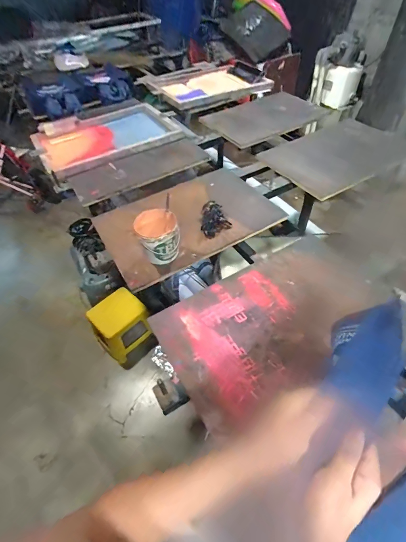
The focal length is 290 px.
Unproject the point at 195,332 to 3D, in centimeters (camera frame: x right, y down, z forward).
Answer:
(-1.9, 15.8, 74.2)

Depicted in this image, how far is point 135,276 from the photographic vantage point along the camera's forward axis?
0.89m

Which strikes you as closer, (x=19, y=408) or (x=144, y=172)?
(x=144, y=172)

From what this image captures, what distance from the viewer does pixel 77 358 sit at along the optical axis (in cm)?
193.1

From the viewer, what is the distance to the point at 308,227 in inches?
91.83

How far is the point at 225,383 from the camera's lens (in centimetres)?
67.5

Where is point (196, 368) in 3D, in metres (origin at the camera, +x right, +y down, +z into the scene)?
(-0.015, 0.232, 0.692)

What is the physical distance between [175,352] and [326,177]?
1.27 meters

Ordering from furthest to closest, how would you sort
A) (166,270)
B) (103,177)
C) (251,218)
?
(103,177), (251,218), (166,270)

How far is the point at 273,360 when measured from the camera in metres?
0.70

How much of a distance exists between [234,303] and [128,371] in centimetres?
113.8

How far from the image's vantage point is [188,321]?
0.77 metres

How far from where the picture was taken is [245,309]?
799mm

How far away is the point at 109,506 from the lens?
361 mm

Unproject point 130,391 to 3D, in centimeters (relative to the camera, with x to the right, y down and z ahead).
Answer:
(-39.9, 66.6, 160.4)

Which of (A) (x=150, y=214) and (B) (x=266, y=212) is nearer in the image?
(A) (x=150, y=214)

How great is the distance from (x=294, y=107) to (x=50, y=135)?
1478 mm

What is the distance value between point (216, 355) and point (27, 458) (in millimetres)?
1646

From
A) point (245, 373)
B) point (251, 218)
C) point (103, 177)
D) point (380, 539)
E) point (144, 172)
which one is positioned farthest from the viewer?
point (144, 172)

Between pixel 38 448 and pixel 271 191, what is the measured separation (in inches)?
74.78

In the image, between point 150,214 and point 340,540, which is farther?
point 150,214

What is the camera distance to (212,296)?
2.692 ft

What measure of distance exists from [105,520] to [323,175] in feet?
5.24
